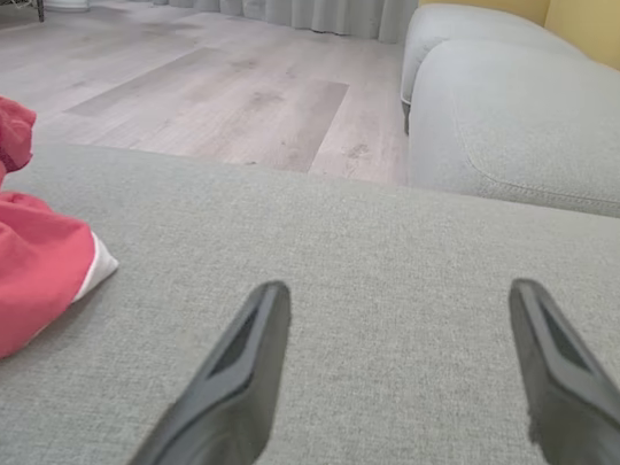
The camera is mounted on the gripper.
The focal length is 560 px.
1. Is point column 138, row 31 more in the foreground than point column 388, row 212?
No.
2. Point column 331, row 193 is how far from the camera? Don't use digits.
Forty-four centimetres.
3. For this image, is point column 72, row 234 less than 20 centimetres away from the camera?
No.
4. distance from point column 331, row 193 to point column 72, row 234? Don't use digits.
Twenty centimetres.
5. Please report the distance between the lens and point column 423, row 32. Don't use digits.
One hundred eighty-two centimetres.
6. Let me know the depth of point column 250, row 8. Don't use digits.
Three hundred sixty-four centimetres.
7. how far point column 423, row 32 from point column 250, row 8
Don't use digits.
Two hundred ten centimetres.
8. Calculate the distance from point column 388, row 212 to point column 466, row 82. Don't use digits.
Seventy-one centimetres.
